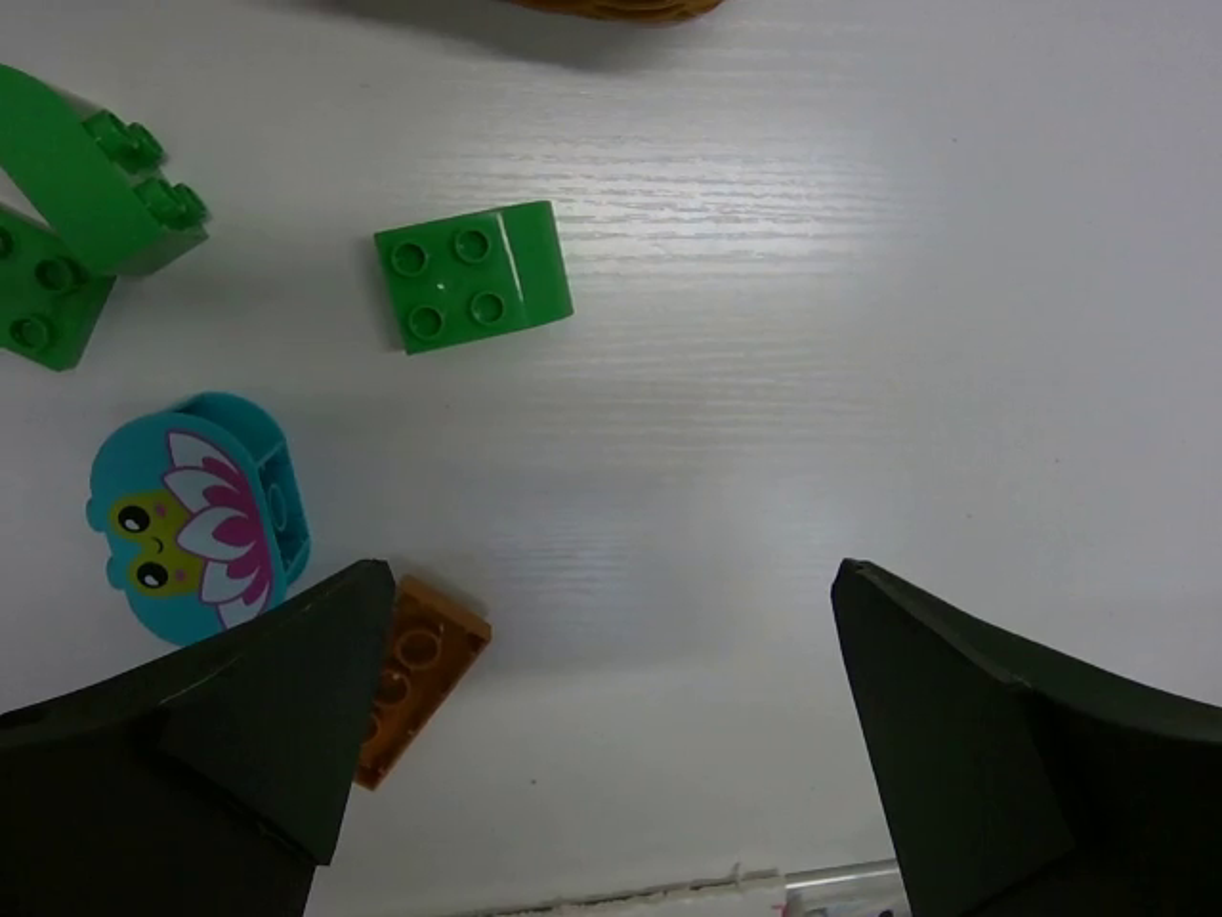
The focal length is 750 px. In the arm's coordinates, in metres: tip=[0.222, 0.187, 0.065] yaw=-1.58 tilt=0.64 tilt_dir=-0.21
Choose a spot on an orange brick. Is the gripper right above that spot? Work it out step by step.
Orange brick: pixel (417, 673)
Going straight down, the gripper lands at: (574, 475)
Error right in the image: about -0.049 m
Error up in the image: about -0.057 m
Image right, in the arm's axes = (cos(yaw), sin(yaw)) = (cos(-1.58), sin(-1.58)) = (-0.009, -1.000)
Image up, in the arm's axes = (-sin(yaw), cos(yaw)) = (1.000, -0.009)
Move = error right * image right + error up * image up = -0.049 * (-0.009, -1.000) + (-0.057) * (1.000, -0.009) = (-0.057, 0.050) m
Target = tip + move = (0.222, 0.187) + (-0.057, 0.050) = (0.165, 0.237) m
Distance to move = sqrt((-0.057)^2 + 0.050^2) = 0.076 m
Lined up (within 0.02 m)? 0.076 >= 0.02, so no
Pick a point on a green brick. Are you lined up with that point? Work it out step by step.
Green brick: pixel (472, 277)
Going straight down, the gripper lands at: (574, 475)
Error right in the image: about -0.027 m
Error up in the image: about 0.059 m
Image right, in the arm's axes = (cos(yaw), sin(yaw)) = (cos(-1.58), sin(-1.58)) = (-0.009, -1.000)
Image up, in the arm's axes = (-sin(yaw), cos(yaw)) = (1.000, -0.009)
Move = error right * image right + error up * image up = -0.027 * (-0.009, -1.000) + 0.059 * (1.000, -0.009) = (0.059, 0.026) m
Target = tip + move = (0.222, 0.187) + (0.059, 0.026) = (0.281, 0.213) m
Distance to move = sqrt(0.059^2 + 0.026^2) = 0.064 m
Lined up (within 0.02 m)? 0.064 >= 0.02, so no
